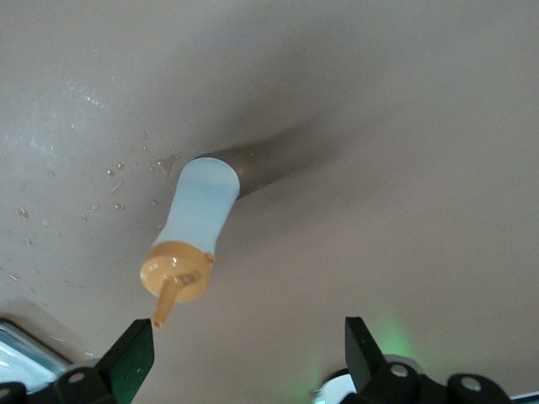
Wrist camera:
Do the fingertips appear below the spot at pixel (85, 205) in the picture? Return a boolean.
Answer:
True.
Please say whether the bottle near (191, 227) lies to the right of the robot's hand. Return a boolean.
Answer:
false
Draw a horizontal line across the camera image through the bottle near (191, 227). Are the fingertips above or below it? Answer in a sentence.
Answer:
The fingertips appear below the bottle near (191, 227) in the camera image.
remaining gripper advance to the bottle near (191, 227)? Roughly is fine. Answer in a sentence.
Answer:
The forward offset of the bottle near (191, 227) from the gripper's fingertips along the gripper's pointing direction is 0.12 m.
